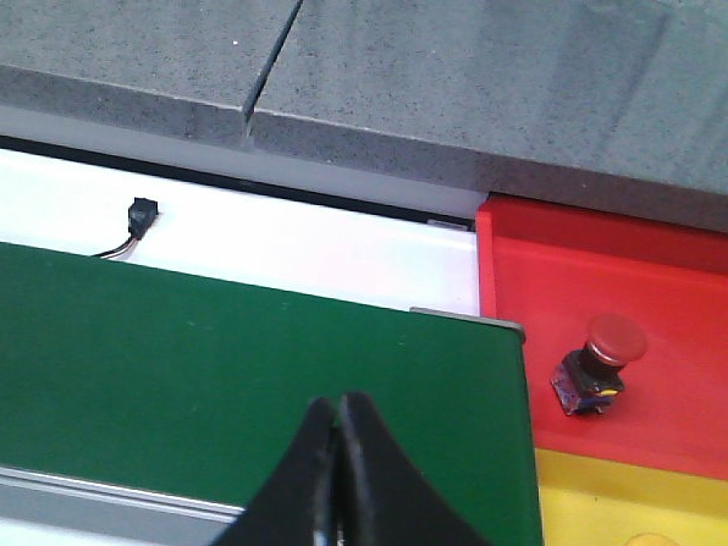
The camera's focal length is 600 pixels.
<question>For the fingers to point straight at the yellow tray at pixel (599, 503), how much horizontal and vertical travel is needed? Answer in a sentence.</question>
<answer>The gripper is lined up with the yellow tray once it moves 16.9 centimeters right and 20.5 centimeters down.</answer>
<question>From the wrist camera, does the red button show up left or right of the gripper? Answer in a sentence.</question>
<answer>The side of the gripper that the red button is on is the right.</answer>
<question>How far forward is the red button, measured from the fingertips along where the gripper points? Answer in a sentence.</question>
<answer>The forward offset of the red button from the gripper's fingertips along the gripper's pointing direction is 26.3 centimeters.</answer>
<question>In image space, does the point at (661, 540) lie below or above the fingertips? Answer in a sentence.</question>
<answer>In the image, the point at (661, 540) is below the fingertips.</answer>
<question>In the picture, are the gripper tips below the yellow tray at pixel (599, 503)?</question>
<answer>No.</answer>
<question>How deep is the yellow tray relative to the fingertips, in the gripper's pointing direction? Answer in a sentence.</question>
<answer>Along the tool axis, the yellow tray sits beyond the tool tip by 22.3 centimeters.</answer>
